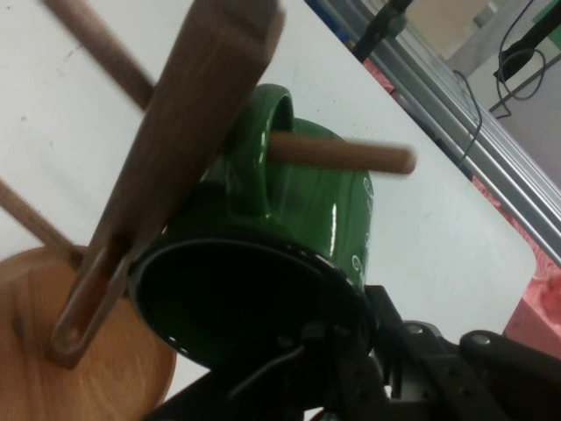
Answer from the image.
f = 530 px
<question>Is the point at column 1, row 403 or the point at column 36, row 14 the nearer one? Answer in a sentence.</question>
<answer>The nearer to the camera, of the point at column 1, row 403 and the point at column 36, row 14, is the point at column 1, row 403.</answer>
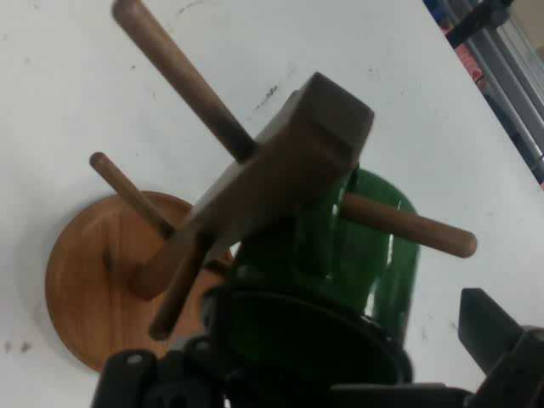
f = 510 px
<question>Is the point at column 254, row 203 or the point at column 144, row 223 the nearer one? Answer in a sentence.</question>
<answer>The nearer to the camera, of the point at column 254, row 203 and the point at column 144, row 223, is the point at column 254, row 203.</answer>
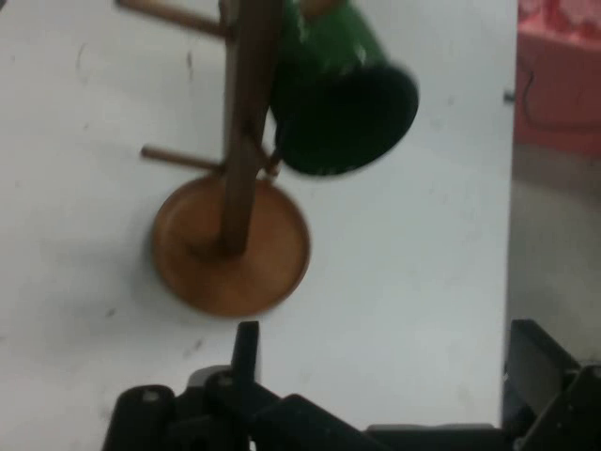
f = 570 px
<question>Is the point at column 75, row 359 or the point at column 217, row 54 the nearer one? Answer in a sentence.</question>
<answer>The nearer to the camera, of the point at column 75, row 359 and the point at column 217, row 54, is the point at column 75, row 359.</answer>
